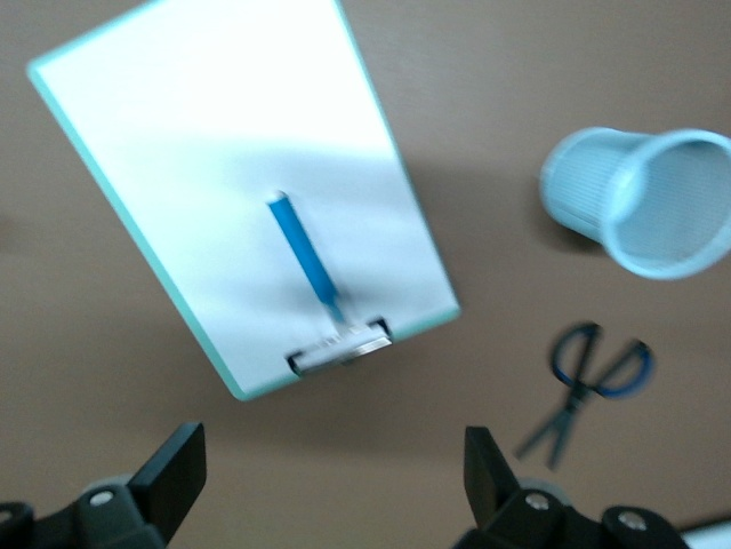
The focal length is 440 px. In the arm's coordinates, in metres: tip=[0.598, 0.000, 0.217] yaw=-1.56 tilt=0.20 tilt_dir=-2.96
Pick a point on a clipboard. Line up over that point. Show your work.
Clipboard: at (199, 108)
Where the gripper would land: (343, 267)
Offset right in the picture ≈ -0.104 m
Offset up in the picture ≈ 0.126 m
Picture right, in the arm's axes = (cos(yaw), sin(yaw)) = (cos(-1.56), sin(-1.56)) = (0.011, -1.000)
Picture up, in the arm's axes = (-sin(yaw), cos(yaw)) = (1.000, 0.011)
Move = offset right × picture right + offset up × picture up = -0.104 × (0.011, -1.000) + 0.126 × (1.000, 0.011) = (0.125, 0.105) m
Target = tip + move = (0.598, 0.000) + (0.125, 0.105) = (0.723, 0.105) m
Distance to move = √(0.125² + 0.105²) = 0.163 m
Lined up before the move (within 0.02 m)? 0.163 ≥ 0.02, so no
